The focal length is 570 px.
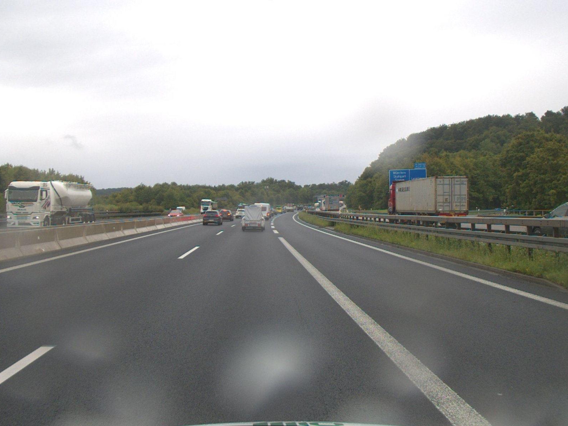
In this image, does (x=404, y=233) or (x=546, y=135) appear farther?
(x=546, y=135)

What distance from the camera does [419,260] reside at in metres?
18.2

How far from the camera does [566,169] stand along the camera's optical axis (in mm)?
53580

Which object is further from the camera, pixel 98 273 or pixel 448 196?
pixel 448 196

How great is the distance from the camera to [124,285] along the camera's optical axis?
38.5 feet

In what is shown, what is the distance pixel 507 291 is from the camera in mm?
11281

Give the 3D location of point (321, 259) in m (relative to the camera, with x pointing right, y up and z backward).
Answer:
(1.20, -1.43, -18.56)

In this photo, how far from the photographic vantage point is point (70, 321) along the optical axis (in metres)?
7.78

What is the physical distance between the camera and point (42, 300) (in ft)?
31.1

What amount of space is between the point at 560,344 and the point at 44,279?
10339 mm

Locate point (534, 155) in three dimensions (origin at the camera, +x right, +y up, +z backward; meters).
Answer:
(24.25, 5.32, -56.14)

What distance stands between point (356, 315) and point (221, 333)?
2270mm

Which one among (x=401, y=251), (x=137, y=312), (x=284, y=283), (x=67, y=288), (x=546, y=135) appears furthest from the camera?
(x=546, y=135)

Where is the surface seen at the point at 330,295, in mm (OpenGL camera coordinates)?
(847, -1437, -10507)

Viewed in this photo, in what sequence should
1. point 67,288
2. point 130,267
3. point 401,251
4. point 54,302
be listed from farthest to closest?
point 401,251, point 130,267, point 67,288, point 54,302

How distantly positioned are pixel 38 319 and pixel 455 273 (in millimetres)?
10148

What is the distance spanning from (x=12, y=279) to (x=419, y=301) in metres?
8.78

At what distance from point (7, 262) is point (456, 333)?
13.3 metres

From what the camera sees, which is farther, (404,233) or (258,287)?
(404,233)

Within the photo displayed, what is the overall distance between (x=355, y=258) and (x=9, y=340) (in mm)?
13584

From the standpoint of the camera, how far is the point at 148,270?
14801 millimetres

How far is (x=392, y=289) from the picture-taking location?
11.5 metres

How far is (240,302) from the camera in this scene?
957 centimetres
